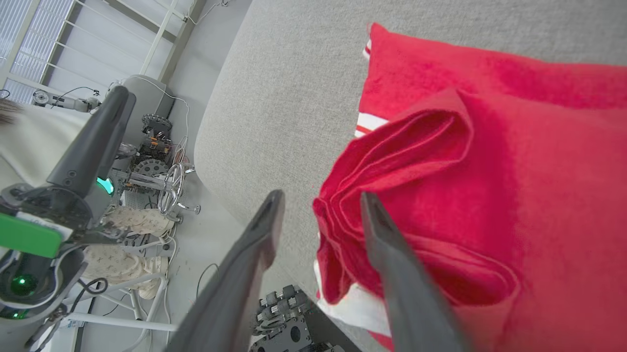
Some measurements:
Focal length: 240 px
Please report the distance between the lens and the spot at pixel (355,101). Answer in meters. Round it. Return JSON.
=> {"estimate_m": 0.19}
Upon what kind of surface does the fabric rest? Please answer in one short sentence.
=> It rests on a grey, textured surface.
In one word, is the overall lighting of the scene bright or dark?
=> Bright
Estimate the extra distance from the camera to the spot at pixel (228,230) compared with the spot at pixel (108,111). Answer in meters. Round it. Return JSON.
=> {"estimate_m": 0.95}
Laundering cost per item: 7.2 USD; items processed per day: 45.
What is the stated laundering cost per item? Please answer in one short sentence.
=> The stated laundering cost is 7.2 USD per item.
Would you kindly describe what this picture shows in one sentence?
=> A robotic gripper is positioned over a rumpled red cloth with white stripes on a grey surface, with robotic equipment and cables visible in the background.
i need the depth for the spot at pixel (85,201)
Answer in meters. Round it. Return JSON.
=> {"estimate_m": 0.17}
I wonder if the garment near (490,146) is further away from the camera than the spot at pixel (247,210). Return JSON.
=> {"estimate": false}
